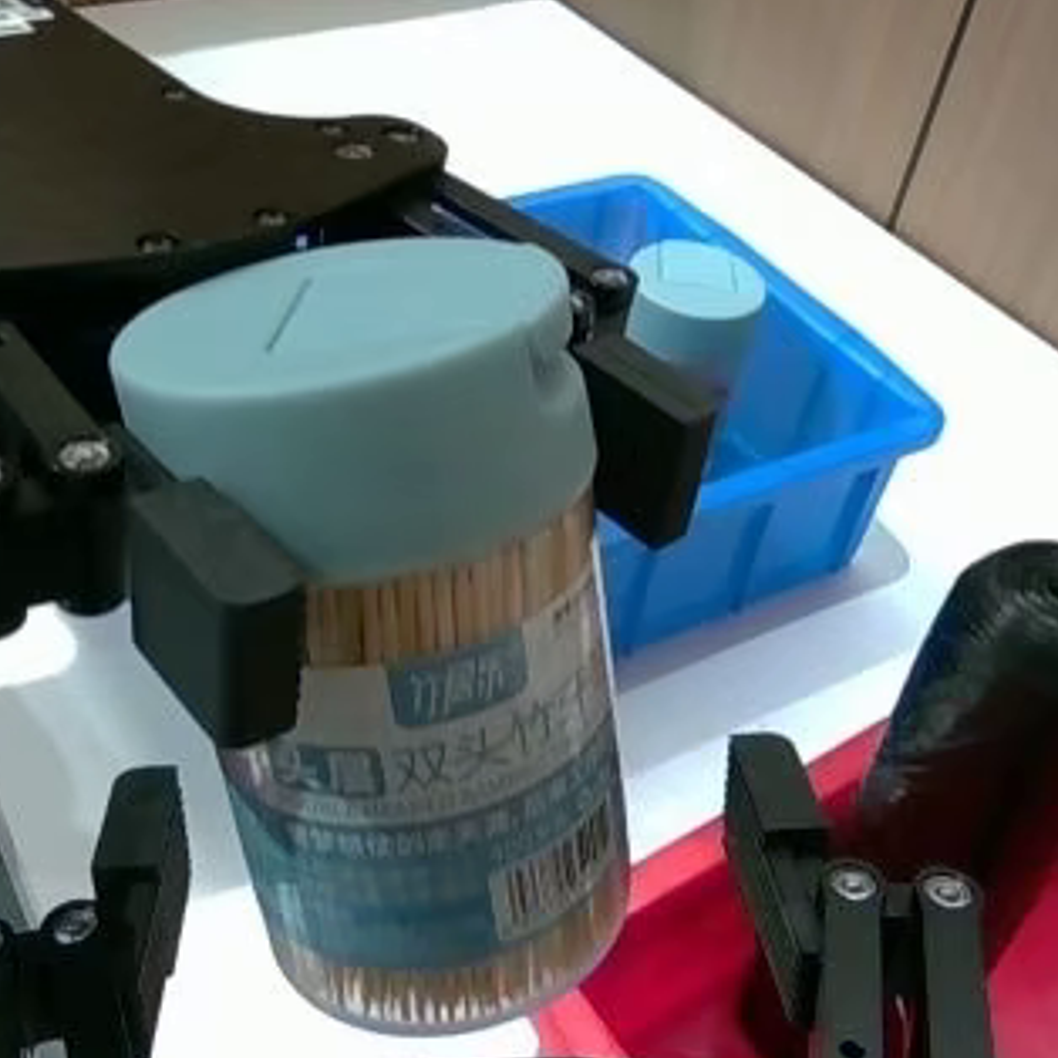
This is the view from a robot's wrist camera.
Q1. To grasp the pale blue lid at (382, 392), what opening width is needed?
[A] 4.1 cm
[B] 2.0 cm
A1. A

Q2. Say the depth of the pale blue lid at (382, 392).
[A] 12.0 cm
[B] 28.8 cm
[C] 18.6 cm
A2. A

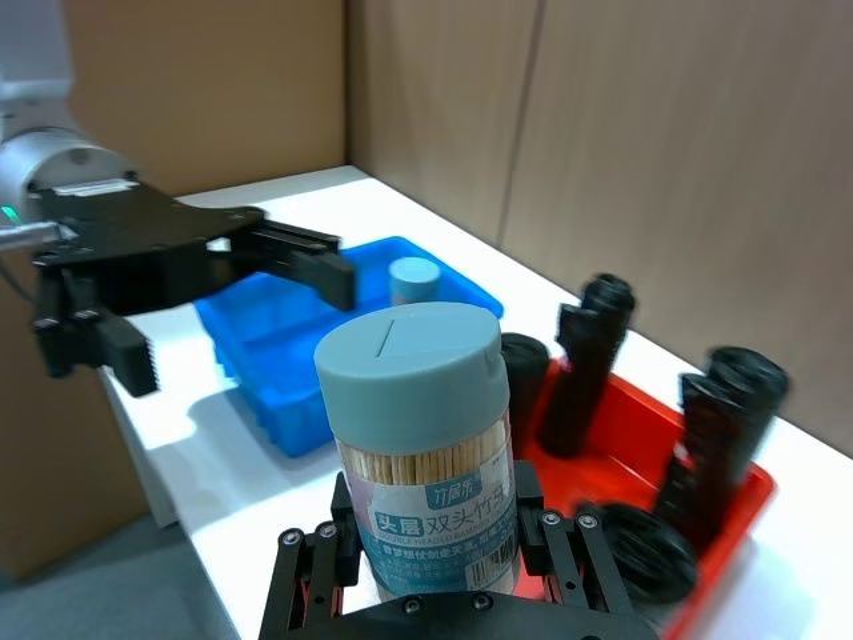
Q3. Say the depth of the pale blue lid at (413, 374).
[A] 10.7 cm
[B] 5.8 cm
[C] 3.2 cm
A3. A

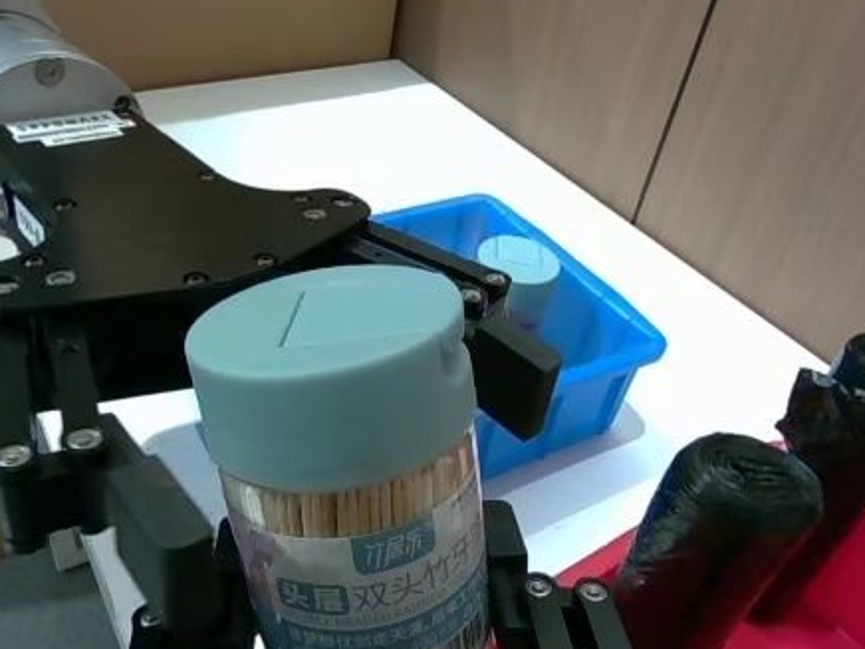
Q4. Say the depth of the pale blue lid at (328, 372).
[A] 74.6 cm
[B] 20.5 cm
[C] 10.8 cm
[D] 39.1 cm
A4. C

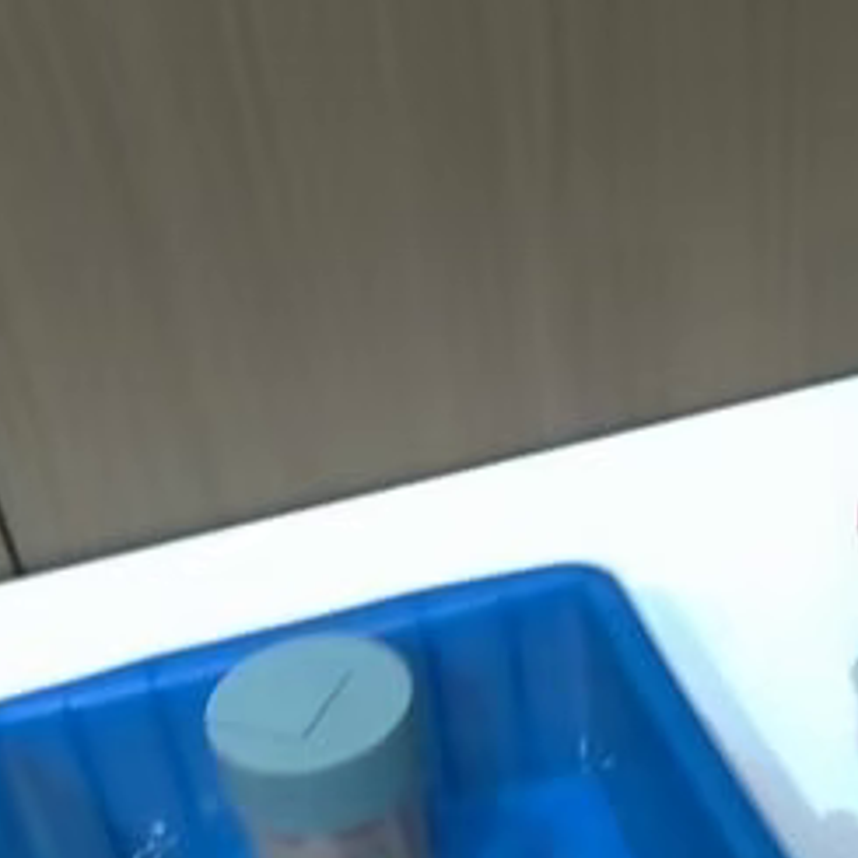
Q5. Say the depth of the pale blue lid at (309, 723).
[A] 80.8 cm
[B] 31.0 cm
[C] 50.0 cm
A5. B

